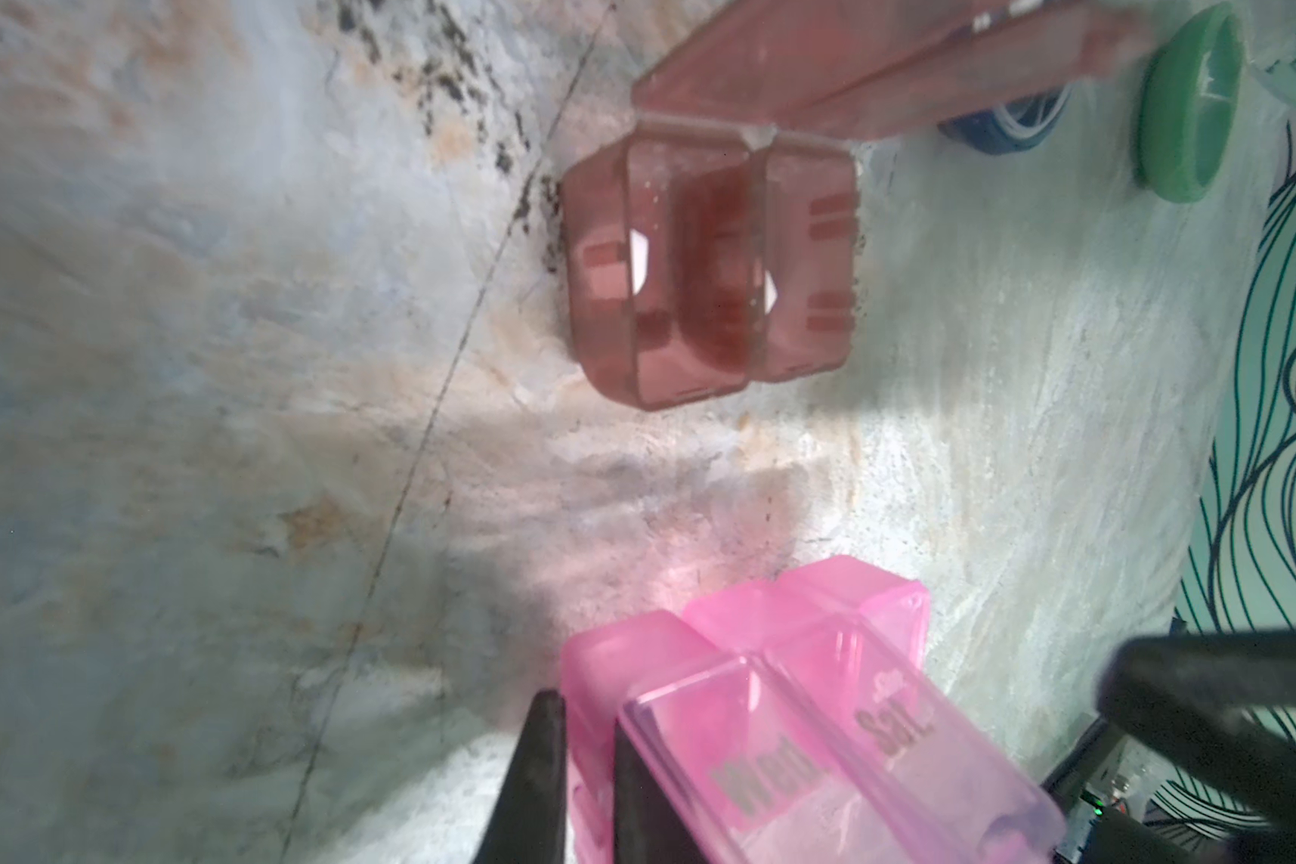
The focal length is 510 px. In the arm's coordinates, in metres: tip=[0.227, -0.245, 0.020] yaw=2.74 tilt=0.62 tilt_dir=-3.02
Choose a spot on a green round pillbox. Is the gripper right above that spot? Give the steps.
Green round pillbox: pixel (1171, 159)
Where the gripper would land: (575, 690)
Error right in the picture ≈ 0.294 m
Error up in the picture ≈ 0.130 m
Picture right, in the arm's axes = (cos(yaw), sin(yaw)) = (cos(2.74), sin(2.74)) = (-0.920, 0.391)
Picture up, in the arm's axes = (-sin(yaw), cos(yaw)) = (-0.391, -0.920)
Move = error right × picture right + error up × picture up = 0.294 × (-0.920, 0.391) + 0.130 × (-0.391, -0.920) = (-0.321, -0.005) m
Target = tip + move = (0.227, -0.245) + (-0.321, -0.005) = (-0.094, -0.250) m
Length of the move = √((-0.321)² + (-0.005)²) = 0.321 m
Lined up (within 0.02 m)? 0.321 ≥ 0.02, so no
